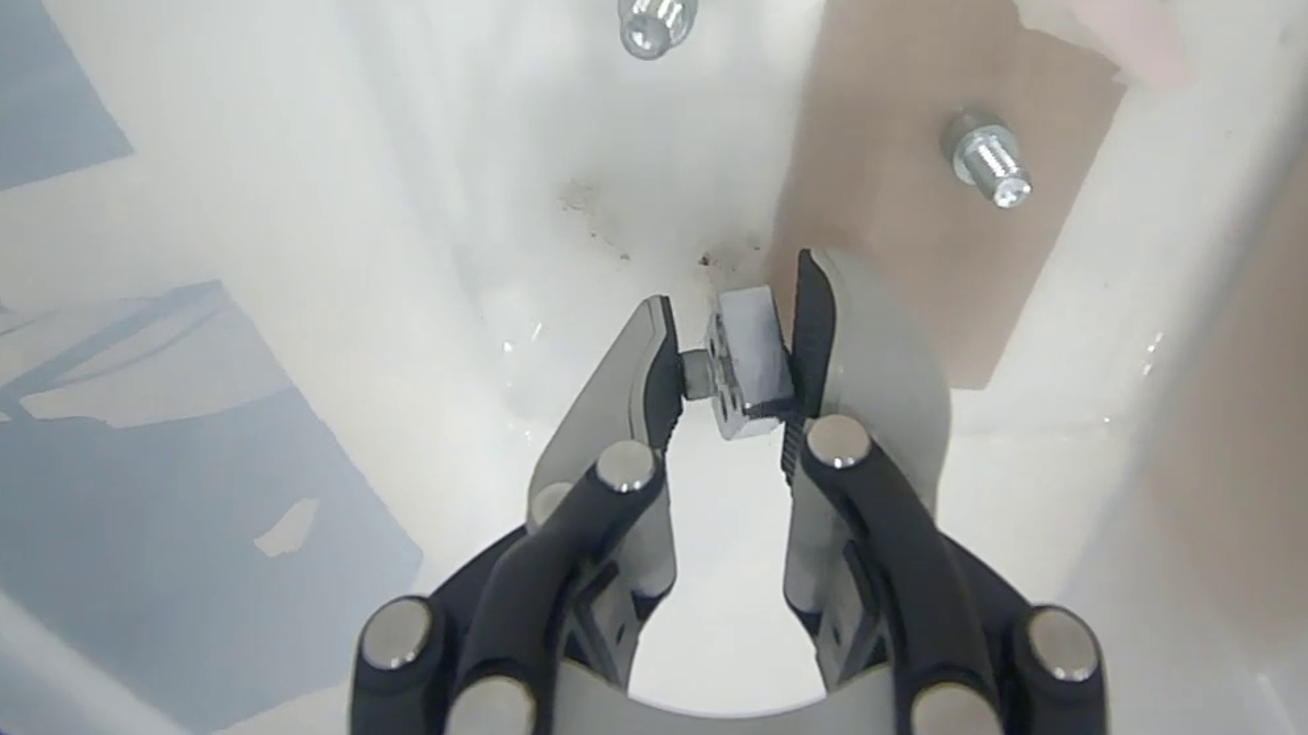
Operator: Measure the stubby bolt @ (980, 148) for me, longest side.
(A) 0.020 metres
(B) 0.004 metres
(C) 0.009 metres
Robot: (A) 0.020 metres
Operator: How wide must the gripper open to fit around the stubby bolt @ (980, 148)? Report lengths in metres.
Robot: 0.012 metres
Operator: If I'm looking through this camera, how far away is the stubby bolt @ (980, 148)?
(A) 0.055 metres
(B) 0.120 metres
Robot: (B) 0.120 metres
